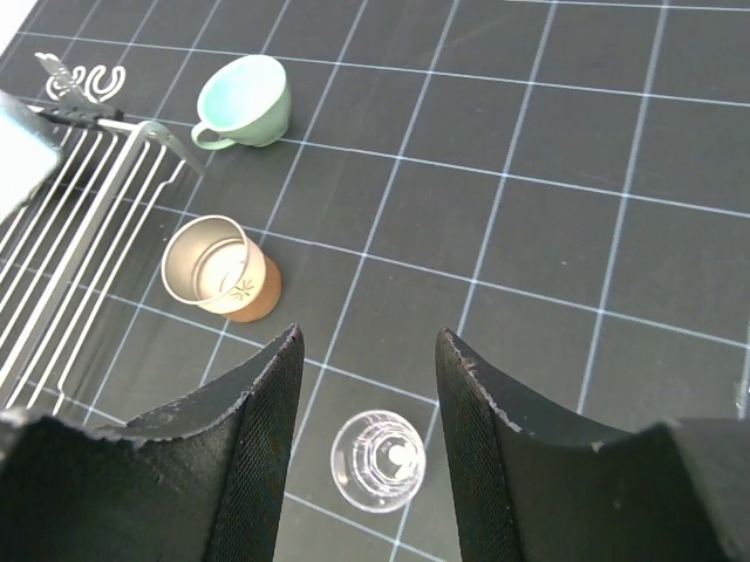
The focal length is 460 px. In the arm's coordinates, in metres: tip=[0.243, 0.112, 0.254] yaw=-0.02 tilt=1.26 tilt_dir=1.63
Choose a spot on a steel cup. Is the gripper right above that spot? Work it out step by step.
Steel cup: pixel (217, 269)
Going straight down, the gripper lands at: (443, 411)
Gap right in the image ≈ -0.201 m
Gap up in the image ≈ 0.128 m
Image right, in the arm's axes = (cos(yaw), sin(yaw)) = (cos(-0.02), sin(-0.02)) = (1.000, -0.020)
Image up, in the arm's axes = (-sin(yaw), cos(yaw)) = (0.020, 1.000)
Move = gap right × image right + gap up × image up = -0.201 × (1.000, -0.020) + 0.128 × (0.020, 1.000) = (-0.198, 0.132) m
New position = tip + move = (0.243, 0.112) + (-0.198, 0.132) = (0.045, 0.244) m
Length of the move = √((-0.198)² + 0.132²) = 0.238 m
Lined up (within 0.02 m)? 0.238 ≥ 0.02, so no
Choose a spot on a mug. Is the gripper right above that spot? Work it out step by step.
Mug: pixel (246, 98)
Going straight down, the gripper lands at: (443, 411)
Gap right in the image ≈ -0.189 m
Gap up in the image ≈ 0.322 m
Image right, in the arm's axes = (cos(yaw), sin(yaw)) = (cos(-0.02), sin(-0.02)) = (1.000, -0.020)
Image up, in the arm's axes = (-sin(yaw), cos(yaw)) = (0.020, 1.000)
Move = gap right × image right + gap up × image up = -0.189 × (1.000, -0.020) + 0.322 × (0.020, 1.000) = (-0.183, 0.326) m
New position = tip + move = (0.243, 0.112) + (-0.183, 0.326) = (0.060, 0.438) m
Length of the move = √((-0.183)² + 0.326²) = 0.374 m
Lined up (within 0.02 m)? 0.374 ≥ 0.02, so no
